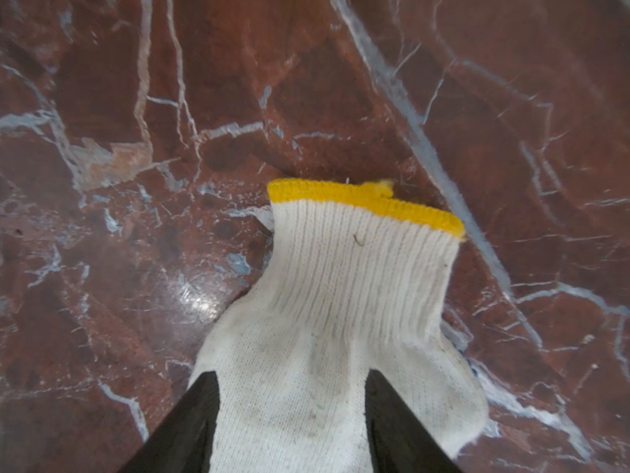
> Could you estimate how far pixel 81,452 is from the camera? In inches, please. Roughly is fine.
5 in
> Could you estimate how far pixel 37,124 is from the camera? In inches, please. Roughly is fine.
4 in
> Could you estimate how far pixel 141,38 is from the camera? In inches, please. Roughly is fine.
4 in
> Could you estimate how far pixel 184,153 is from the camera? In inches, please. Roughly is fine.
4 in
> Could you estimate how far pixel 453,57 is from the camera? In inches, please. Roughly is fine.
4 in
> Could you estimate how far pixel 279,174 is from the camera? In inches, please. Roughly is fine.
4 in
